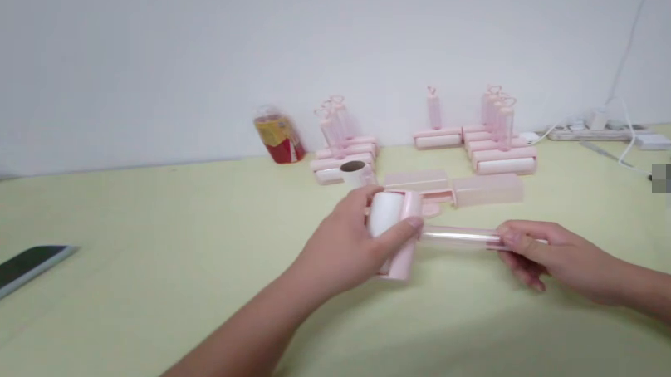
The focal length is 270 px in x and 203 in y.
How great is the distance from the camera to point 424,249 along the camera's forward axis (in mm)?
349

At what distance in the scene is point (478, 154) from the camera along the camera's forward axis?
438 mm

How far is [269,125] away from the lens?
2.155ft

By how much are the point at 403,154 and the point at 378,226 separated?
63.2 cm

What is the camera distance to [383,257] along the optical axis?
25.8cm

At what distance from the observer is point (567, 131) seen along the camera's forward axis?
18.94 inches

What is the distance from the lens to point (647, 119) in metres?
0.41

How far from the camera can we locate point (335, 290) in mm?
250

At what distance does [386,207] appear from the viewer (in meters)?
0.30

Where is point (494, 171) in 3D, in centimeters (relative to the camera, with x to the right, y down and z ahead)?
(27.8, -3.3, 42.9)

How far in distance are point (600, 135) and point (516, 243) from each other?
0.53m

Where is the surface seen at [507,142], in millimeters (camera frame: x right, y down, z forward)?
(301, -103, 416)

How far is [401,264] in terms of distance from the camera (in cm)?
27.8

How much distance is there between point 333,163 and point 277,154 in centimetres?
20.9

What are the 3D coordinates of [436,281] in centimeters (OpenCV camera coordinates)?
(11.3, 14.1, 31.3)
